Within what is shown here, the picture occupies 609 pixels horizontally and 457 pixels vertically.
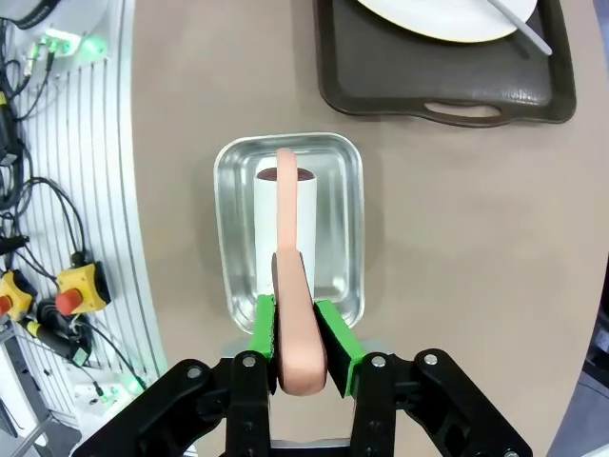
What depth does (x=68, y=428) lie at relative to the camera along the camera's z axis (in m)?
0.649

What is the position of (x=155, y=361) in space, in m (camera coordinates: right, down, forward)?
(-0.277, 0.233, 0.566)

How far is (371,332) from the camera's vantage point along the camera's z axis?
371mm

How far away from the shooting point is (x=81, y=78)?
46.8cm

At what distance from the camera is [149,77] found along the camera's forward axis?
329mm

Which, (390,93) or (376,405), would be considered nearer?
(376,405)

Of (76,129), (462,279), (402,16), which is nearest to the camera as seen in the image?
(402,16)

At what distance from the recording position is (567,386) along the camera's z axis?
1.220 ft

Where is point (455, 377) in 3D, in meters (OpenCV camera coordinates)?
(0.047, 0.045, 0.096)

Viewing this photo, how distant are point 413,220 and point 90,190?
0.512 meters

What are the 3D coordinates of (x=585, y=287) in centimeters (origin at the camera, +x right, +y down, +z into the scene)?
(36.5, 6.8, 34.0)

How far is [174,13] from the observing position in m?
0.312

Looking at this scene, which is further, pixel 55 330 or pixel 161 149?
pixel 55 330

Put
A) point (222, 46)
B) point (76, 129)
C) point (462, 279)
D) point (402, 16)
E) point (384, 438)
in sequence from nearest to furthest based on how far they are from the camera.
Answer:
point (384, 438) < point (402, 16) < point (222, 46) < point (462, 279) < point (76, 129)

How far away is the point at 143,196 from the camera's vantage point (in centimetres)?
35.7

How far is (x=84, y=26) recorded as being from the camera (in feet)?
1.373

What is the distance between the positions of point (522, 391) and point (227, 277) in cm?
41.9

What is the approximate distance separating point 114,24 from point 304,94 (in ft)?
1.338

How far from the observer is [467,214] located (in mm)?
335

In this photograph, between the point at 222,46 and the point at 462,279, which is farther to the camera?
the point at 462,279

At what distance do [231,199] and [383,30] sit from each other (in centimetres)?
22.6

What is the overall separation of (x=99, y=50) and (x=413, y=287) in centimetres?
60.5

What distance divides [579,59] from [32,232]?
3.066 ft
